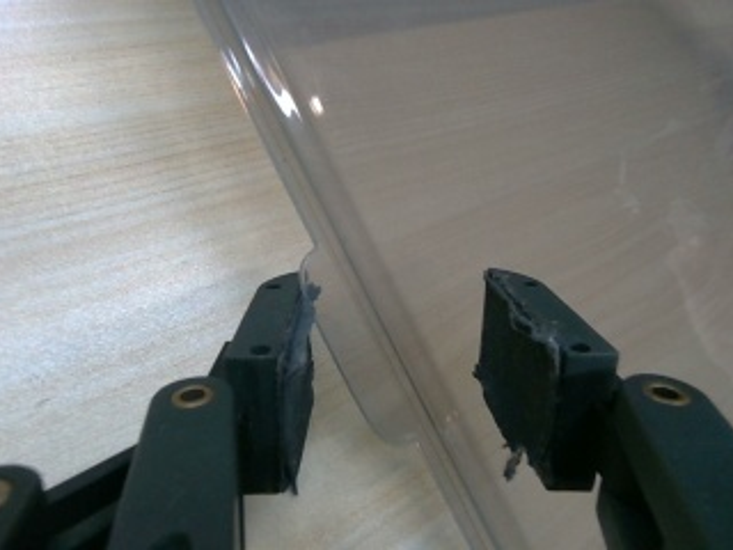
[request] From the camera, how far is the lid at pixel (511, 147), in cm? Round it.
[reply] 18
[request] Point (582, 92) is further than point (85, 264) by how much, in cm? Round it.
[reply] 11
[request] What depth does the camera see point (447, 136) at, in cm? Round it.
[reply] 17
[request] How far from the camera would you say point (92, 168) is, in cm? Round it.
[reply] 12
[request] How far is point (610, 496) from where the picture was taken, in cm? Round it.
[reply] 7
